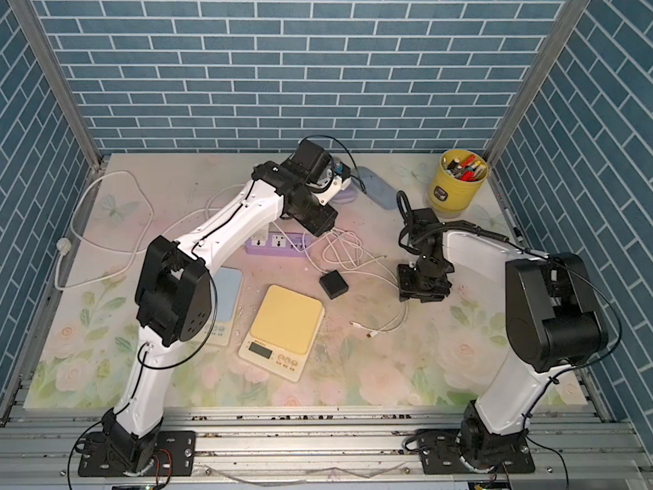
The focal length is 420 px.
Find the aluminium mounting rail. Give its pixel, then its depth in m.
(299, 440), 0.780 m
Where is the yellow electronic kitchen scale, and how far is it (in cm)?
(278, 341), 86.2 cm
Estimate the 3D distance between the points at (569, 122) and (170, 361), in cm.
97.3
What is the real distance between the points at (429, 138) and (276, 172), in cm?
72.5
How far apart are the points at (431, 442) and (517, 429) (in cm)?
17.8
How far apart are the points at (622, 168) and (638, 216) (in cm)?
9.7
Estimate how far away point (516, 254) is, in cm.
56.7
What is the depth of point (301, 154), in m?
0.731
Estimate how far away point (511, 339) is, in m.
0.542
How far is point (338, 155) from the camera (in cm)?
124.3
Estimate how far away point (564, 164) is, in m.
0.956
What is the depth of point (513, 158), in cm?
117.8
